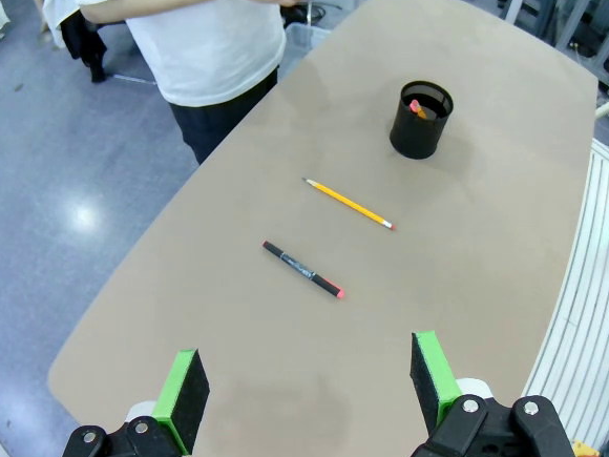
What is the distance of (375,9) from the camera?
0.780 meters

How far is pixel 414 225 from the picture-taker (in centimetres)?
55.2

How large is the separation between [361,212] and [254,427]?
13.29 inches

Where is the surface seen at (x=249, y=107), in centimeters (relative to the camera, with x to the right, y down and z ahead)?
(-12.3, -27.0, 81.7)

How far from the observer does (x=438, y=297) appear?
506 millimetres

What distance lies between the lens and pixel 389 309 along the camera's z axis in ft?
1.645

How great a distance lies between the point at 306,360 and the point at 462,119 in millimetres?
498

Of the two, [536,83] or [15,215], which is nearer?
[536,83]

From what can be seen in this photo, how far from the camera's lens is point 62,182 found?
1.723 meters

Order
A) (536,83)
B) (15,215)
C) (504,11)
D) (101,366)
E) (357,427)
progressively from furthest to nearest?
(504,11)
(15,215)
(536,83)
(101,366)
(357,427)

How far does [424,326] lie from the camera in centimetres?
49.0

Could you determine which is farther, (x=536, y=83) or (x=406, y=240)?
(x=536, y=83)

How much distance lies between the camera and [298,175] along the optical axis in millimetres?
591

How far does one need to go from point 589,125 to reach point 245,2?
29.36 inches

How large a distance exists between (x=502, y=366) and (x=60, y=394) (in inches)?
25.52

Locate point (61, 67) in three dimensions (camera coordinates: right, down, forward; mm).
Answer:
(-1711, -1156, 2141)

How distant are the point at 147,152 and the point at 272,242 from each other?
1.479 metres

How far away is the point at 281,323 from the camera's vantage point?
49.7 centimetres

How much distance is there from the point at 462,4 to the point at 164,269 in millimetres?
924

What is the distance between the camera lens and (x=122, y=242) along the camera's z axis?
157.8 cm

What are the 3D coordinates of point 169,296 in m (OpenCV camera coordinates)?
(-0.193, 0.096, 0.514)

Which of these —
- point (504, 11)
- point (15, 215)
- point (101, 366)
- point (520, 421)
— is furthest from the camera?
point (504, 11)

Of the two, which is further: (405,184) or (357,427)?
(405,184)
